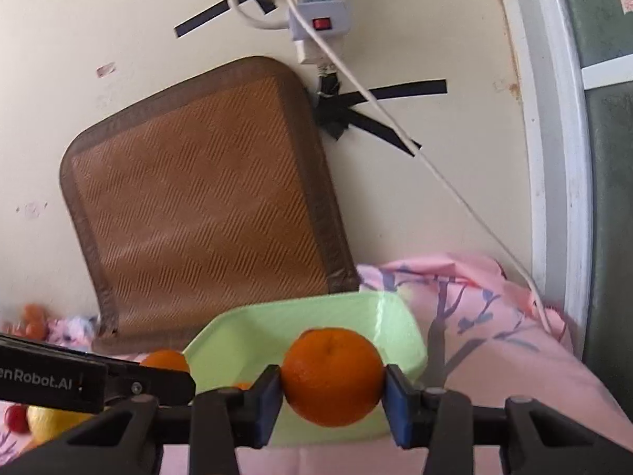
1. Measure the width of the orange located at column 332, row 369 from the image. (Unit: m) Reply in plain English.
A gripper closing on the orange located at column 332, row 369 needs an opening of about 0.036 meters.
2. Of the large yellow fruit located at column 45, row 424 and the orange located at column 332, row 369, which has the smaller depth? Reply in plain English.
Out of the large yellow fruit located at column 45, row 424 and the orange located at column 332, row 369, closest to the camera is the orange.
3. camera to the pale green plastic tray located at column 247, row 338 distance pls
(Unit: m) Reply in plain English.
The pale green plastic tray located at column 247, row 338 sits 0.368 meters from the camera.
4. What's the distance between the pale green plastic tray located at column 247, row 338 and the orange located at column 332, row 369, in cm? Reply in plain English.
Going straight from the pale green plastic tray located at column 247, row 338 to the orange located at column 332, row 369 covers 25.4 centimeters.
